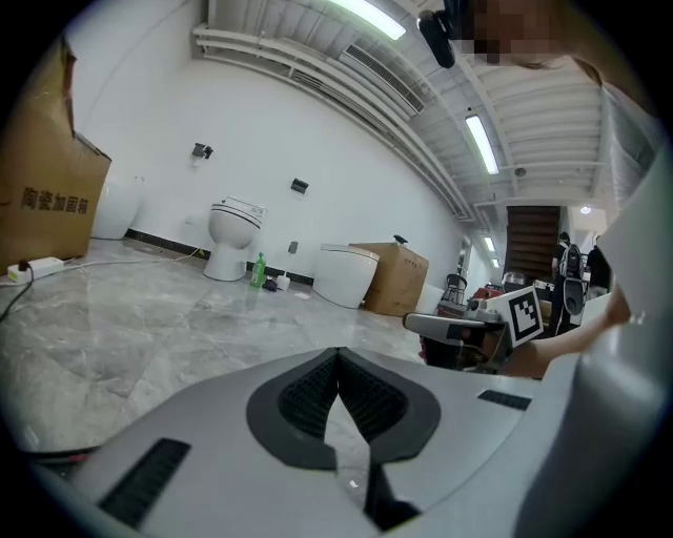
**In this picture, how far from the camera is the surface at <280, 303>?
[A] 0.393 m
[B] 0.181 m
[C] 1.854 m
[D] 0.854 m**
[D] 0.854 m

**What's the camera depth reading for the surface at <196, 302>?
[A] 0.481 m
[B] 0.820 m**
[A] 0.481 m

**Which of the surface at <464, 238> or the surface at <453, 170> is the shorter distance from the camera?
[A] the surface at <453, 170>
[B] the surface at <464, 238>**
[A] the surface at <453, 170>

**How much extra distance from the camera does the surface at <245, 241> have compared with the surface at <202, 332>?
[A] 1.495 m
[B] 0.370 m
[C] 0.589 m
[D] 0.939 m**
[C] 0.589 m

**What is the Euclidean distance between the surface at <453, 170> and the surface at <398, 225>?
[A] 7.715 m
[B] 3.078 m
[C] 1.944 m
[D] 4.873 m**
[C] 1.944 m

**Under 4.5 m from the camera, the surface at <398, 225>?
[A] Yes
[B] No**
[A] Yes

**How far apart are the surface at <245, 241> and the surface at <280, 303> in real space, point to point?
[A] 0.461 m
[B] 1.346 m
[C] 0.787 m**
[A] 0.461 m

